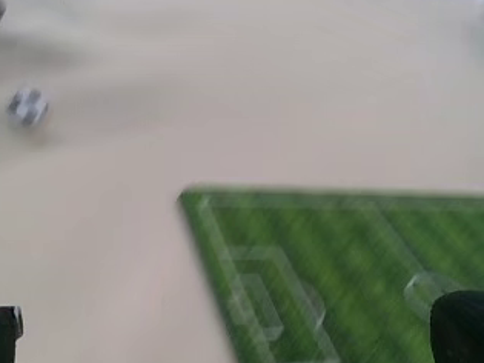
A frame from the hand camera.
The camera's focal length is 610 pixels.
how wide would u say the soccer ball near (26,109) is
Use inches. Around 0.9 inches.
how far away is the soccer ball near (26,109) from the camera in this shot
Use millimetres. Around 372 millimetres.
